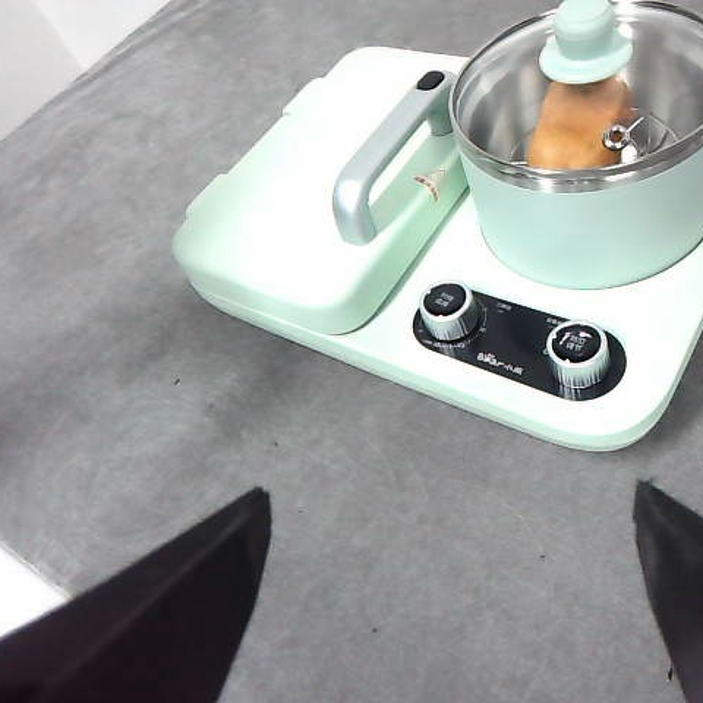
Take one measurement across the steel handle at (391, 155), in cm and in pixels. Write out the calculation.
Real size ≈ 13.2 cm
Edges: (338, 230), (452, 72)
Apparent size = √((452 − 338)² + (230 − 72)²) = 195 px
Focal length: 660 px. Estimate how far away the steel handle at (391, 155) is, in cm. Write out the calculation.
Distance from the camera = focal length × real size / apparent size = 660 × 13.2 / 195 = 44.7 cm
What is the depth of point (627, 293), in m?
0.393
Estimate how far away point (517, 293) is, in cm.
41.3
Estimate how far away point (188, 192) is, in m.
0.647
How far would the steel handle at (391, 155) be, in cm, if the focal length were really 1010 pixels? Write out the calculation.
Distance from the camera = focal length × real size / apparent size = 1010 × 13.2 / 195 = 68.4 cm
